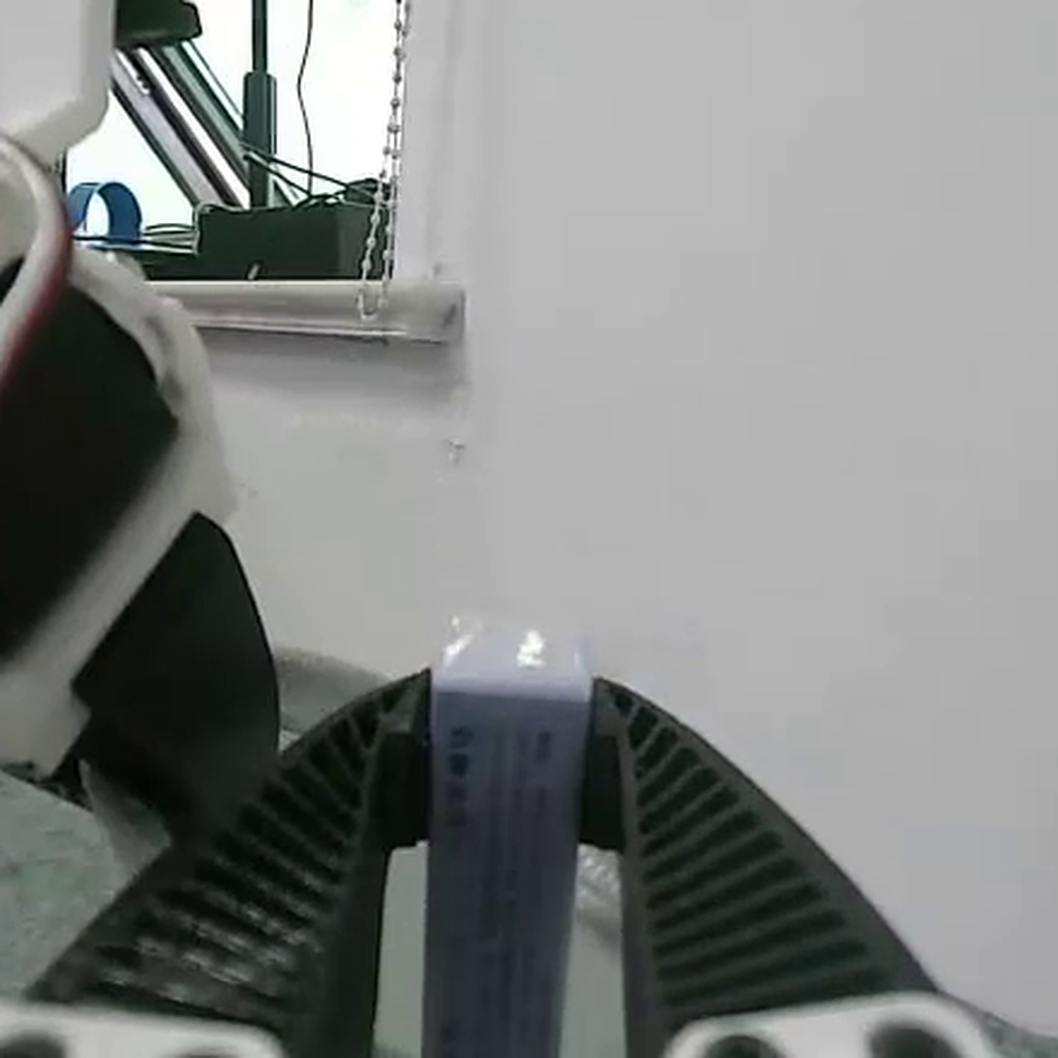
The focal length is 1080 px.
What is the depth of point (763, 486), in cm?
48.7
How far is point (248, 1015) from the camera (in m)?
0.08
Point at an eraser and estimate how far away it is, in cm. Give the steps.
Location: (508, 866)
Opposite edges: (429, 844), (578, 848)
Apparent size = sqrt((578 - 429)^2 + (848 - 844)^2) = 149 px
True size ≈ 1.7 cm
Depth = focal length * true size / apparent size = 1080 * 1.7 / 149 = 12.3 cm
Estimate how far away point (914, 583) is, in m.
0.44
